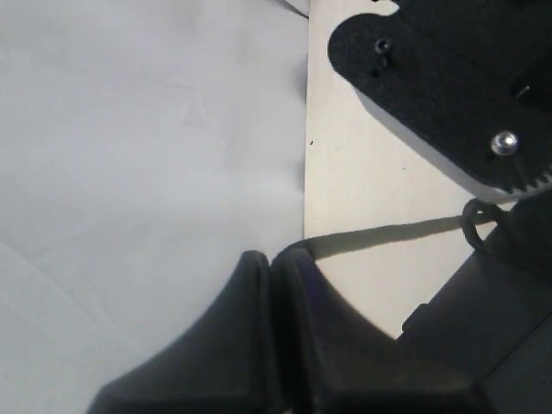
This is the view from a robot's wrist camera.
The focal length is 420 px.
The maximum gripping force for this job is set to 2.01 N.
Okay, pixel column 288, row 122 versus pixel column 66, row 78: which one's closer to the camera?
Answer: Going with pixel column 66, row 78.
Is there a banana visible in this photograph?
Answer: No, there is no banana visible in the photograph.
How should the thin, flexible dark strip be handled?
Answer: Grip it firmly and avoid snagging it.
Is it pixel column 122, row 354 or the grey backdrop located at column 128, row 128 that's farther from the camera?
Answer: the grey backdrop located at column 128, row 128
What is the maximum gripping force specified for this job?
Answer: The maximum gripping force is 2.01 N.
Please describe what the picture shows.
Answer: The picture shows dark gripper fingers at the lower edge near a dark strap-like strip, with a black object bearing metal fasteners at the upper right, over a pale grey-white surface and a cream surface.
